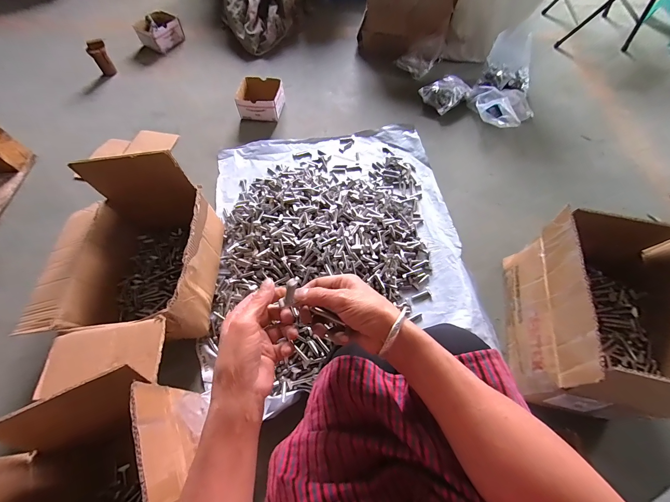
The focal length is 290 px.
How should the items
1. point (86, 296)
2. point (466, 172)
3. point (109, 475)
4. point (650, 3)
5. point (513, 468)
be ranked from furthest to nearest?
point (650, 3)
point (466, 172)
point (86, 296)
point (109, 475)
point (513, 468)

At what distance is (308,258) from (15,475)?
1.967ft

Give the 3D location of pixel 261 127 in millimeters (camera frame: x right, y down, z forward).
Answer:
(-280, -474, 1116)

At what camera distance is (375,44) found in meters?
1.313

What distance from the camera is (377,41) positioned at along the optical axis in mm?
1303

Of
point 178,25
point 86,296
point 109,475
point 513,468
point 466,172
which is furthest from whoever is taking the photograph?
point 178,25

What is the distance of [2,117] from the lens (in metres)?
1.129

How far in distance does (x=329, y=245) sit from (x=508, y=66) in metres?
1.018

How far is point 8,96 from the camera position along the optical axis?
1.166 m

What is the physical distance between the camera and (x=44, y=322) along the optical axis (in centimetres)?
58.8

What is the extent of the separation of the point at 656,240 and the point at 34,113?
78.19 inches

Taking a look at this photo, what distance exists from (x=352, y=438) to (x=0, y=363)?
0.883 meters

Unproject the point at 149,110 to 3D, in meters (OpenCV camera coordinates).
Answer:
(-0.761, -0.577, 1.194)

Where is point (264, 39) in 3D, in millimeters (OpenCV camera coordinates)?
(-317, -952, 1312)

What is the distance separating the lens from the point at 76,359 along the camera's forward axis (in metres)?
0.544

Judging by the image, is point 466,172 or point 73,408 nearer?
point 73,408

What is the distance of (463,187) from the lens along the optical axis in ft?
3.133

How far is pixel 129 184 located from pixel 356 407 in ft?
2.324

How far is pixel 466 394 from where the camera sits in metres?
0.263

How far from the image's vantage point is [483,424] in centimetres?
25.1

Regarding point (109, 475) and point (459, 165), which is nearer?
point (109, 475)
